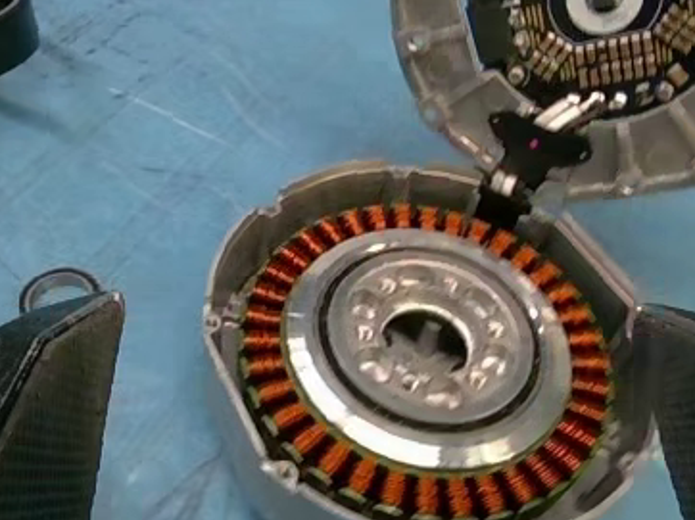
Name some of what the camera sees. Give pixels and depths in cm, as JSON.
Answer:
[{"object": "motor housing", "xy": [429, 382], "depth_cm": 15.1}]

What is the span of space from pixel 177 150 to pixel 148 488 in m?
0.107

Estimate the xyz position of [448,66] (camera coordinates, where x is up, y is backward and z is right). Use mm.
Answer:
(46, -181, 24)

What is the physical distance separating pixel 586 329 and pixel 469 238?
0.032 m

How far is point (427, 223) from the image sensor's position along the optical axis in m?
0.180

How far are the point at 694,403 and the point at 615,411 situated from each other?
0.227 feet

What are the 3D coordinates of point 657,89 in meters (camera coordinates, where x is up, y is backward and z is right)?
(0.038, -0.172, 0.068)

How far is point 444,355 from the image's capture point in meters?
0.160

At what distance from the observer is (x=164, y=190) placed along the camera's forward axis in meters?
0.214

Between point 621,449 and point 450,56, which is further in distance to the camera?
point 450,56

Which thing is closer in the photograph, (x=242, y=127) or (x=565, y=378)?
(x=565, y=378)

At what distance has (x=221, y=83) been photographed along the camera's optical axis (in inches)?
9.86

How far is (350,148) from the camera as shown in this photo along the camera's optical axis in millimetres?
237

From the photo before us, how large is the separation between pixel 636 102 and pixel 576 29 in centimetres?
2.1

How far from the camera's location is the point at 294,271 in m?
0.167

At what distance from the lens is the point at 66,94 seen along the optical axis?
0.779 feet

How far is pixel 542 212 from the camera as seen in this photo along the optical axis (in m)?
0.178
